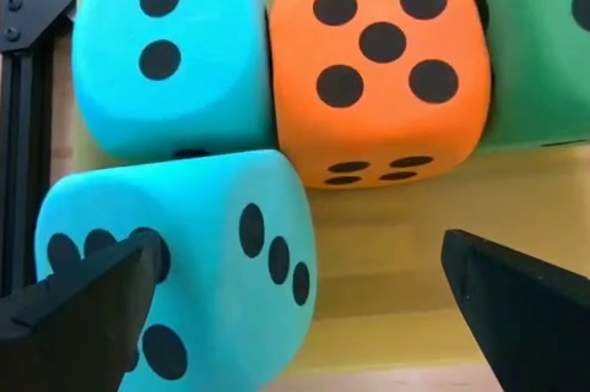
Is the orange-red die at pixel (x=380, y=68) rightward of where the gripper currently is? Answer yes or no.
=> yes
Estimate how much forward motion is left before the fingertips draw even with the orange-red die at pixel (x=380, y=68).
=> 1.9 inches
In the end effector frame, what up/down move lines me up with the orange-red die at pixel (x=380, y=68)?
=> 1.7 inches up
